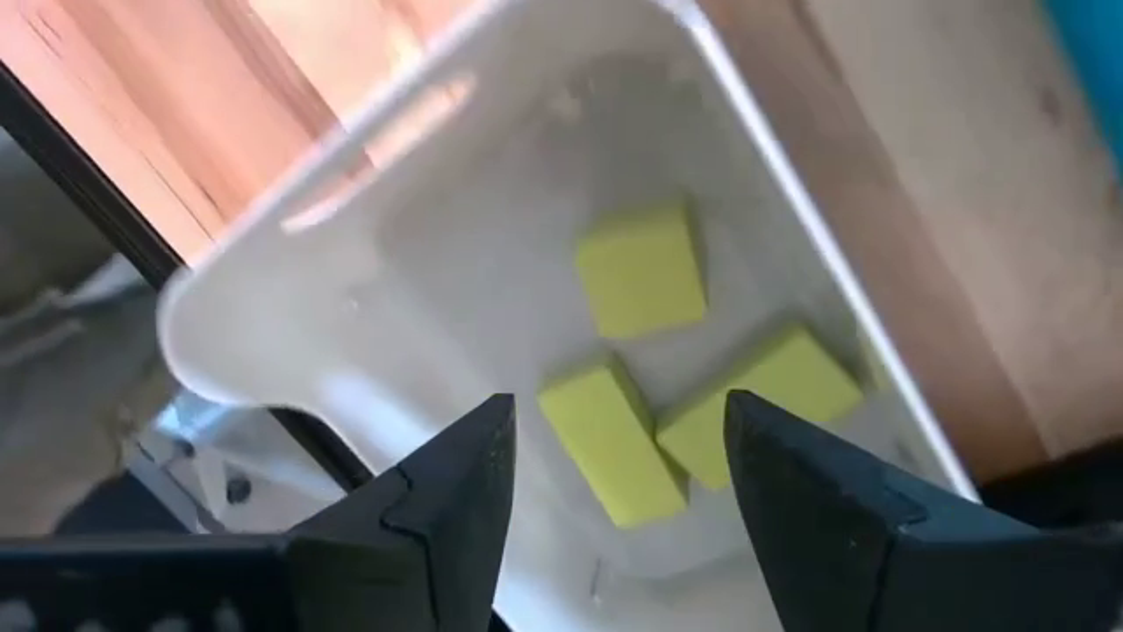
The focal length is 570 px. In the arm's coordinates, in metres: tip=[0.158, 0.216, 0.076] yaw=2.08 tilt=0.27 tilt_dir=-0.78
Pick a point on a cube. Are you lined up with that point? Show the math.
Cube: at (637, 253)
Where the gripper would land: (666, 293)
Error right in the picture ≈ -0.009 m
Error up in the picture ≈ 0.011 m
Picture right, in the arm's axes = (cos(yaw), sin(yaw)) = (cos(2.08), sin(2.08)) = (-0.487, 0.873)
Picture up, in the arm's axes = (-sin(yaw), cos(yaw)) = (-0.873, -0.487)
Move = error right × picture right + error up × picture up = -0.009 × (-0.487, 0.873) + 0.011 × (-0.873, -0.487) = (-0.005, -0.013) m
New position = tip + move = (0.158, 0.216) + (-0.005, -0.013) = (0.153, 0.203) m
Distance to move = √((-0.005)² + (-0.013)²) = 0.014 m
Lined up (within 0.02 m)? 0.014 < 0.02, so yes
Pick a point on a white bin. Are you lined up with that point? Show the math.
White bin: at (376, 308)
Where the gripper would land: (666, 293)
Error right in the picture ≈ -0.107 m
Error up in the picture ≈ -0.023 m
Picture right, in the arm's axes = (cos(yaw), sin(yaw)) = (cos(2.08), sin(2.08)) = (-0.487, 0.873)
Picture up, in the arm's axes = (-sin(yaw), cos(yaw)) = (-0.873, -0.487)
Move = error right × picture right + error up × picture up = -0.107 × (-0.487, 0.873) + (-0.023) × (-0.873, -0.487) = (0.072, -0.082) m
New position = tip + move = (0.158, 0.216) + (0.072, -0.082) = (0.230, 0.134) m
Distance to move = √(0.072² + (-0.082)²) = 0.109 m
Lined up (within 0.02 m)? 0.109 ≥ 0.02, so no
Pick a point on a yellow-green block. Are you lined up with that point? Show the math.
Yellow-green block: at (590, 402)
Where the gripper would land: (666, 293)
Error right in the picture ≈ -0.025 m
Error up in the picture ≈ -0.048 m
Picture right, in the arm's axes = (cos(yaw), sin(yaw)) = (cos(2.08), sin(2.08)) = (-0.487, 0.873)
Picture up, in the arm's axes = (-sin(yaw), cos(yaw)) = (-0.873, -0.487)
Move = error right × picture right + error up × picture up = -0.025 × (-0.487, 0.873) + (-0.048) × (-0.873, -0.487) = (0.054, 0.002) m
New position = tip + move = (0.158, 0.216) + (0.054, 0.002) = (0.212, 0.218) m
Distance to move = √(0.054² + 0.002²) = 0.054 m
Lined up (within 0.02 m)? 0.054 ≥ 0.02, so no
